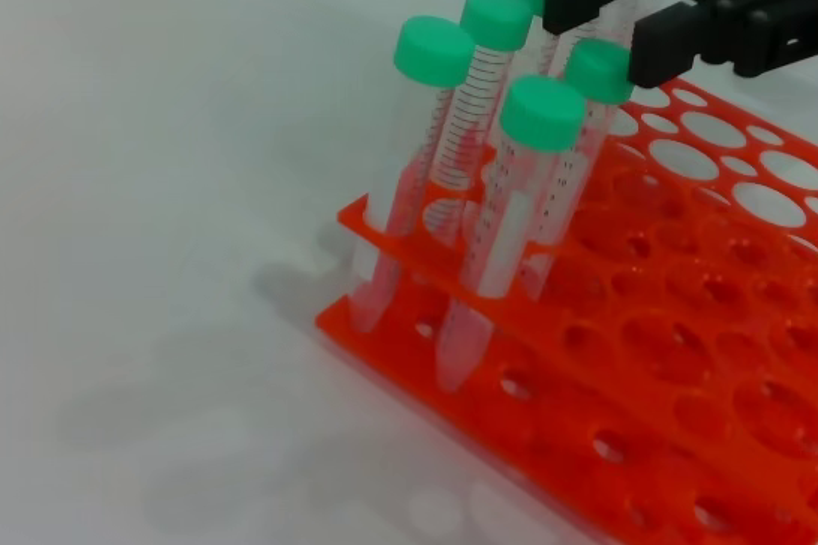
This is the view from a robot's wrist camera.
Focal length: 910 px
Q: How far away does the green cap seen at (543, 114) sit from the point where this was shot? [meters] Just the number.
A: 0.231
Q: Looking at the green cap seen at (543, 114), how wide is it? [meters] Just the number.
A: 0.020
